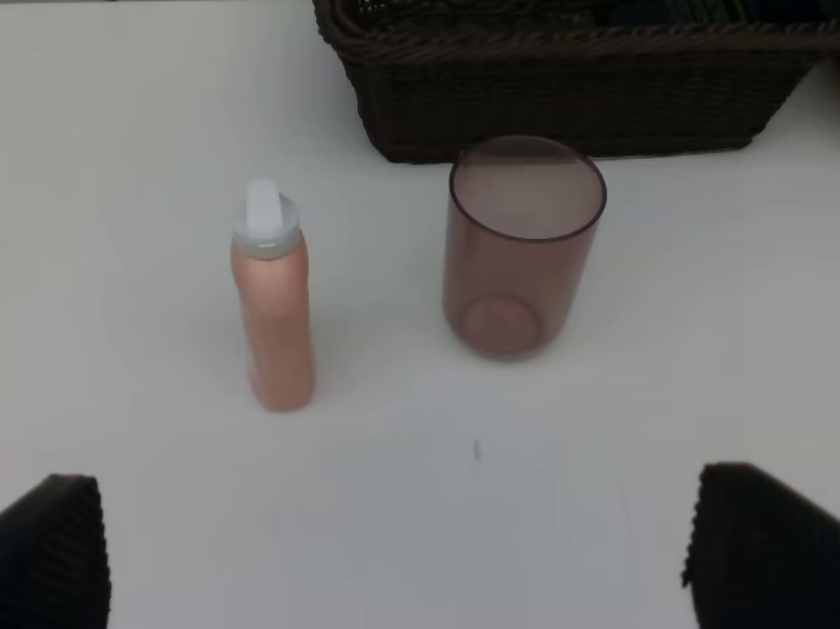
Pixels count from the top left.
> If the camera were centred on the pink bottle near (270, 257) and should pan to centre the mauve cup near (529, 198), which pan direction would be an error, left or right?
left
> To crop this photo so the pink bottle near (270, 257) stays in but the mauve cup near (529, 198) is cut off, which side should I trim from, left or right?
right
